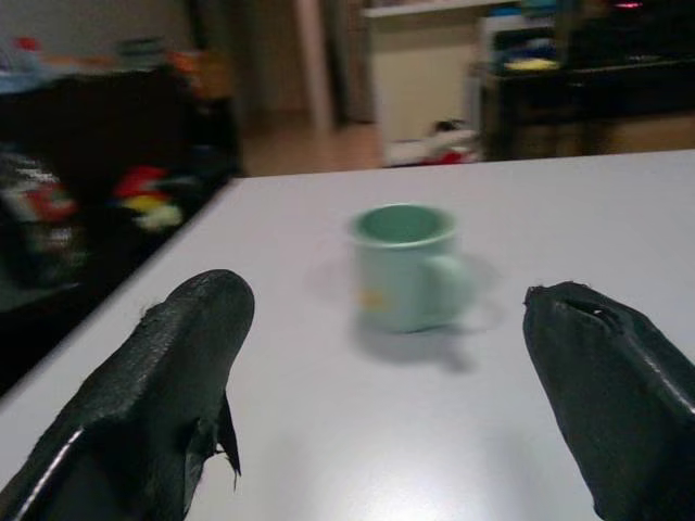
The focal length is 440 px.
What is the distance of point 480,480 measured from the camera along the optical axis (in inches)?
9.39

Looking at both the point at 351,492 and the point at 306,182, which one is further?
the point at 306,182

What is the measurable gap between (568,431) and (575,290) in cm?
2.7

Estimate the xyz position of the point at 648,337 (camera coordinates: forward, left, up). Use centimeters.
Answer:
(6.9, -4.6, -1.2)

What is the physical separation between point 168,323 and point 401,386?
0.253 meters

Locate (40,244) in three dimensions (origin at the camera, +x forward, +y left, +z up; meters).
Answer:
(1.281, 0.912, 0.050)

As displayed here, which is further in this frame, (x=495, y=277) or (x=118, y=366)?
(x=495, y=277)

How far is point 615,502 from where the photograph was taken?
72mm

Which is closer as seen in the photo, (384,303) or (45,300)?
(384,303)

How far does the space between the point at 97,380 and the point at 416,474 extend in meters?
0.220

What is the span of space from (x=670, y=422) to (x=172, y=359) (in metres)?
0.072

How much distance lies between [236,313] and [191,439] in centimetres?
2.7

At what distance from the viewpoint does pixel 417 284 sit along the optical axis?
1.085ft

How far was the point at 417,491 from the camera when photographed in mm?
237

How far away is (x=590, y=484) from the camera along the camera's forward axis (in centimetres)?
7.9

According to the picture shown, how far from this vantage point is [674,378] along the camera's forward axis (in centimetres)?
6.2

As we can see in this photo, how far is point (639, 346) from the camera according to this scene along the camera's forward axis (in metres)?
0.068

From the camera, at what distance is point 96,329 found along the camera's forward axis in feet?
1.352

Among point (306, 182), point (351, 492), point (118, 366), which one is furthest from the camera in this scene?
point (306, 182)

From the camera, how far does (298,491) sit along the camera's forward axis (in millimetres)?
241

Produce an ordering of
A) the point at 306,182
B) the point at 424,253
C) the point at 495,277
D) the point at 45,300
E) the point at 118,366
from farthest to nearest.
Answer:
1. the point at 45,300
2. the point at 306,182
3. the point at 495,277
4. the point at 424,253
5. the point at 118,366

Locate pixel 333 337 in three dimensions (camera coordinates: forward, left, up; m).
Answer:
(0.361, 0.016, -0.061)

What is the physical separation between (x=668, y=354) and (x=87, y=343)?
0.436 m
